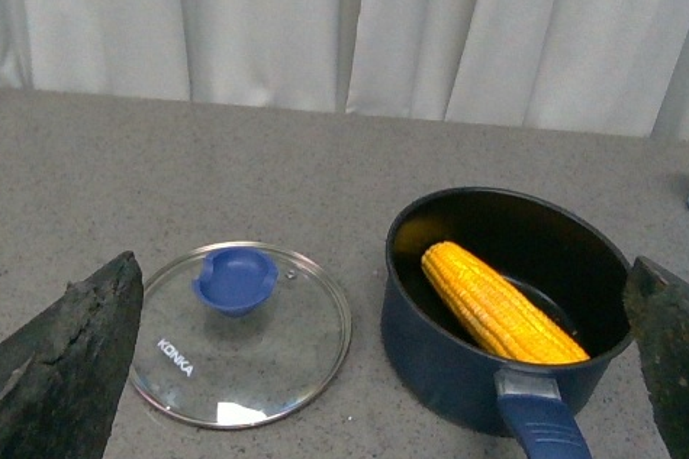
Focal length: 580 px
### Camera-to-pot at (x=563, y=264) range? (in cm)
approximately 44.8 centimetres

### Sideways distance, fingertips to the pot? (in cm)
right by 17.5 centimetres

